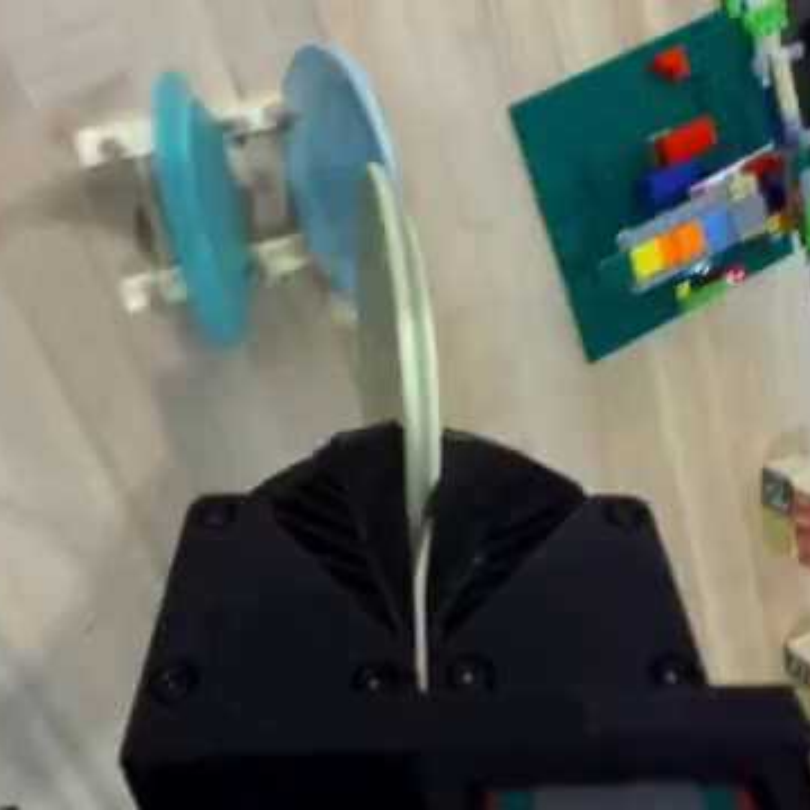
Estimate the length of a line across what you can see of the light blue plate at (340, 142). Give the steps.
Physical span: about 10.7 cm
Edge pixels: (337, 49), (344, 297)
Apparent span = sqrt((344 - 337)^2 + (297 - 49)^2) = 248 px
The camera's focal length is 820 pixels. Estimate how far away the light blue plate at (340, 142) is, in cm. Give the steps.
Distance from the camera = focal length * physical span / apparent span = 820 * 10.7 / 248 = 35.4 cm
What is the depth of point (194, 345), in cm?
42.2
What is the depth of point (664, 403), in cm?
53.4
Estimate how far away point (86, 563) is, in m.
0.433
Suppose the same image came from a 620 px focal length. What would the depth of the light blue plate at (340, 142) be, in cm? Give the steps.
Distance from the camera = focal length * physical span / apparent span = 620 * 10.7 / 248 = 26.8 cm
